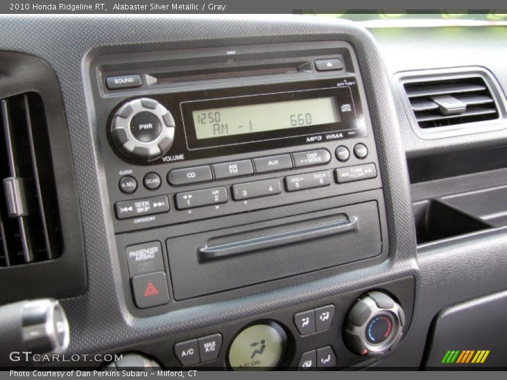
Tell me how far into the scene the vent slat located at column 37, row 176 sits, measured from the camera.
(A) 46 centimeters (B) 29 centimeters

A

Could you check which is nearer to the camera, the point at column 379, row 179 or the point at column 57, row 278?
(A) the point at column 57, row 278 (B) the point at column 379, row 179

A

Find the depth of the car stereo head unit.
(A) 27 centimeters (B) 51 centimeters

B

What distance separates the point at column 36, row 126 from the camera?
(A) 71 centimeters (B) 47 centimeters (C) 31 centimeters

B

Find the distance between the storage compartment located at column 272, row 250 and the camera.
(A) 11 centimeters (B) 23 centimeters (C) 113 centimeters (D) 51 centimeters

D

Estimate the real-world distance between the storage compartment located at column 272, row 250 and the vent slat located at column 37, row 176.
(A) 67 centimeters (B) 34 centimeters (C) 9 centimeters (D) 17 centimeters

D

